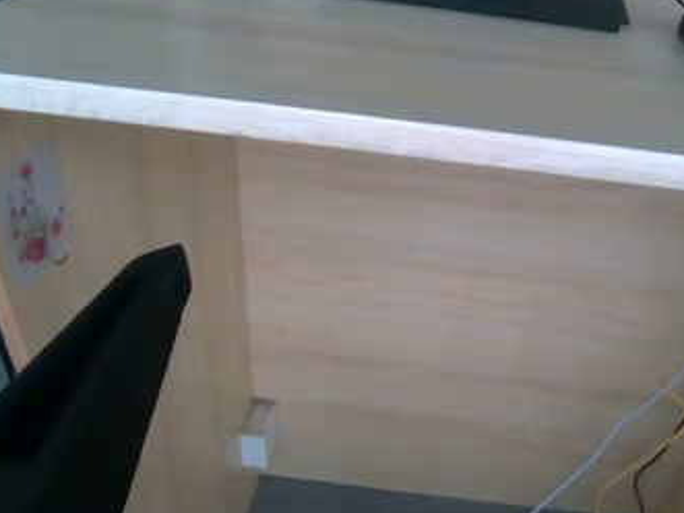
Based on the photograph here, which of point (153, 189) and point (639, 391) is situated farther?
point (639, 391)

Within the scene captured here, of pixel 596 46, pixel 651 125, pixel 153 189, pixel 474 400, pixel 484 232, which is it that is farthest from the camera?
pixel 474 400

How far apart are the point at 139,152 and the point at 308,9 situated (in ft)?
0.754

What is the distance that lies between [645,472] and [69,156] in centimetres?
97.4

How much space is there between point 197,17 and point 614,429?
0.880m

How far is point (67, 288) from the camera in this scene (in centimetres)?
54.2

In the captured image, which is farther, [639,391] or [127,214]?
[639,391]

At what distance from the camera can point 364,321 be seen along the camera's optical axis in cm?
95.5

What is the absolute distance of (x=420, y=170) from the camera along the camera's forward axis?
0.812m

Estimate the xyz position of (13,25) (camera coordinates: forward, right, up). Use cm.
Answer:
(41.8, -19.2, 13.4)

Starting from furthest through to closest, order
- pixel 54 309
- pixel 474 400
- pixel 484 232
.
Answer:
1. pixel 474 400
2. pixel 484 232
3. pixel 54 309

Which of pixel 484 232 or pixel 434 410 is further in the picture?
pixel 434 410

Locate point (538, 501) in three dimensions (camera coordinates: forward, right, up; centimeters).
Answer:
(113.8, 34.5, -43.5)

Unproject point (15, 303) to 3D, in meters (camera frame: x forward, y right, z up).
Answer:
(0.498, -0.233, -0.035)

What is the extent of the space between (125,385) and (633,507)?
3.943ft

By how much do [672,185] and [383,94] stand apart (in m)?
0.151

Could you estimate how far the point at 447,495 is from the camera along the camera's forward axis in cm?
115.8

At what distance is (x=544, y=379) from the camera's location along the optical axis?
0.971 metres

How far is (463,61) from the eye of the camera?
15.27 inches

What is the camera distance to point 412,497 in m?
1.137

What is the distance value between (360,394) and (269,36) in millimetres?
731

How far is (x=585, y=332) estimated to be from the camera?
35.86 inches

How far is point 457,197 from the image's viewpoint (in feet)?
2.690
